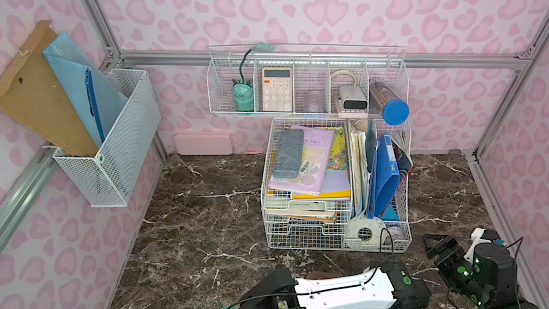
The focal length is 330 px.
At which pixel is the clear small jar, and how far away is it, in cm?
(314, 101), 96.9 cm
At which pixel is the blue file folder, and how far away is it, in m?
(384, 172), 0.914 m
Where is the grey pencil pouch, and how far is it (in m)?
(290, 150), 0.896 m
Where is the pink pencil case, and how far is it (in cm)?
(183, 144), 120.3 cm
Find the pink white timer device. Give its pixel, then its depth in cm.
(353, 104), 90.1 cm
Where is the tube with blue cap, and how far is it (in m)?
(396, 111), 0.848 m
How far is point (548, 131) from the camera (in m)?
0.939
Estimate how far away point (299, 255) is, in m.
0.972
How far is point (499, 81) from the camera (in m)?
1.050
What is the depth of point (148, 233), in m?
1.022
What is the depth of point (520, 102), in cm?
105.1
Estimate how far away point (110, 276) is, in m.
0.949
